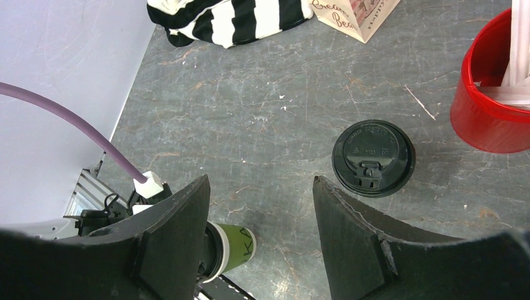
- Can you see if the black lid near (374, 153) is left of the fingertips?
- No.
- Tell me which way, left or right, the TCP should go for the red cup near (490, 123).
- Right.
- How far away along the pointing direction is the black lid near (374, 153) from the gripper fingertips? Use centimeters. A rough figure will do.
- 11 centimeters.
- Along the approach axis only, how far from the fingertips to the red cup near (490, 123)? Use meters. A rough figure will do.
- 0.10 meters.
